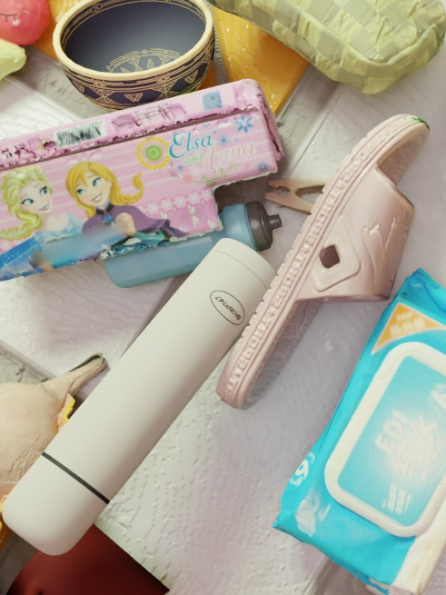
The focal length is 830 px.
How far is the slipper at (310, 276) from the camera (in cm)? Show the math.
Opposite edges: (410, 115), (244, 409)
Actual span across the view ≈ 23.3 cm
Span in the image = sqrt((410 - 244)^2 + (409 - 115)^2) = 338 px
Distance from the camera = focal length * actual span / span in the image = 830 * 23.3 / 338 = 57.2 cm
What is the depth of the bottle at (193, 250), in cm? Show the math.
Opposite edges: (105, 270), (280, 217)
Actual span across the view ≈ 13.4 cm
Span in the image = sqrt((280 - 105)^2 + (270 - 217)^2) = 183 px
Distance from the camera = focal length * actual span / span in the image = 830 * 13.4 / 183 = 60.8 cm
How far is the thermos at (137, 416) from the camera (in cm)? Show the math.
Opposite edges: (256, 253), (25, 540)
Actual span across the view ≈ 23.7 cm
Span in the image = sqrt((256 - 25)^2 + (540 - 253)^2) = 368 px
Distance from the camera = focal length * actual span / span in the image = 830 * 23.7 / 368 = 53.5 cm
